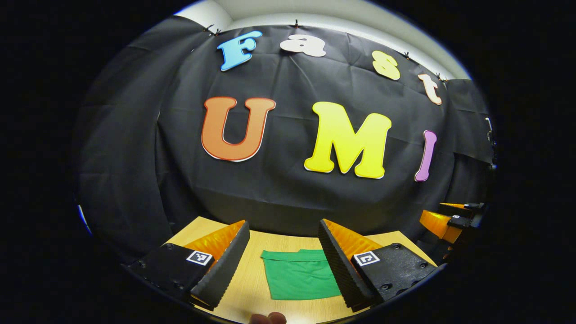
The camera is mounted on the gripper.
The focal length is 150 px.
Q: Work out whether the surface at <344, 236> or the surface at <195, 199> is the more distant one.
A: surface at <195, 199>
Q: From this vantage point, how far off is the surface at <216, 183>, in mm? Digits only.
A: 522
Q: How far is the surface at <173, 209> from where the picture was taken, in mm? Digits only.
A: 527
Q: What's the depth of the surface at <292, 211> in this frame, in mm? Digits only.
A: 527
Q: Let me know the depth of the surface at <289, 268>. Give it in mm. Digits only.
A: 347
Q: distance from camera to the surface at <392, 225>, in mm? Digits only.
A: 531
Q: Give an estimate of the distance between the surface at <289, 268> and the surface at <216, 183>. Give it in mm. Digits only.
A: 445
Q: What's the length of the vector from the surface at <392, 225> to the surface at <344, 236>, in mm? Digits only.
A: 706
